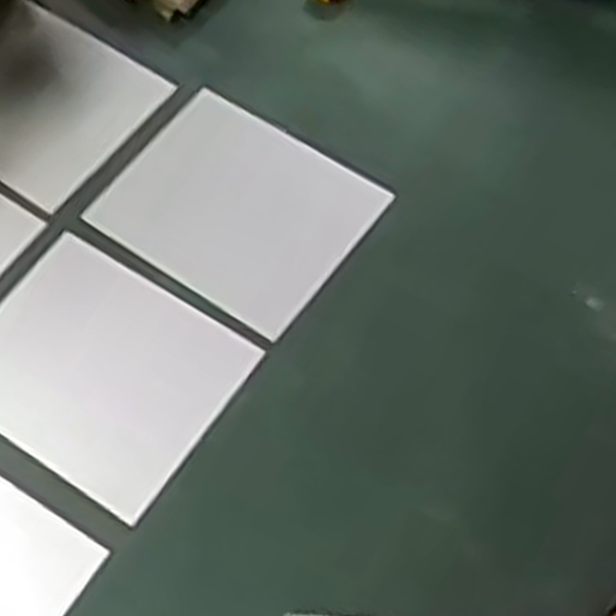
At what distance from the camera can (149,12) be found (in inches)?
20.67

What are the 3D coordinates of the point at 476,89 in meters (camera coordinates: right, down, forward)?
(0.070, -0.091, 0.496)

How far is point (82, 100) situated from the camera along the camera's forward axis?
1.676 ft

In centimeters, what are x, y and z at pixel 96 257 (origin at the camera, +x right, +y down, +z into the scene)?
(-8.4, -2.0, 47.4)

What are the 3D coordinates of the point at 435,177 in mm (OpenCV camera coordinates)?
(51, -52, 478)

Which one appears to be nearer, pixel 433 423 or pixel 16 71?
pixel 433 423

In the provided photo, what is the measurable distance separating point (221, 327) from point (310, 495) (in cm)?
7.3

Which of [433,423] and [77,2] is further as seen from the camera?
[77,2]

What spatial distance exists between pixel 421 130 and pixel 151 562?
20.1cm

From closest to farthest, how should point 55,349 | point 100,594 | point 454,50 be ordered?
point 100,594, point 55,349, point 454,50

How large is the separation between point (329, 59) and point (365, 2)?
37 mm

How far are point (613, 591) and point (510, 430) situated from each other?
2.48 inches

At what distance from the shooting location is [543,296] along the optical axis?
44.7 centimetres

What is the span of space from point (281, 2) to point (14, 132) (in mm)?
130

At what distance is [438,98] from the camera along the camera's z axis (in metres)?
0.50

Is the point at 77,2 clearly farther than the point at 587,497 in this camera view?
Yes

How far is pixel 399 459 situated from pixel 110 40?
0.761 ft

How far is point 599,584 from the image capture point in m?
0.42

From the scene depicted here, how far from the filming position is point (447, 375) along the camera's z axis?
43.9cm

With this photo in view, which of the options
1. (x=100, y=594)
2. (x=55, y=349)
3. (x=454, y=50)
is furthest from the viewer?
(x=454, y=50)

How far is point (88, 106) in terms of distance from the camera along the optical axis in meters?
0.51

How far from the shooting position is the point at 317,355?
44.0cm

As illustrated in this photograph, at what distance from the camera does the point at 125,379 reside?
455mm
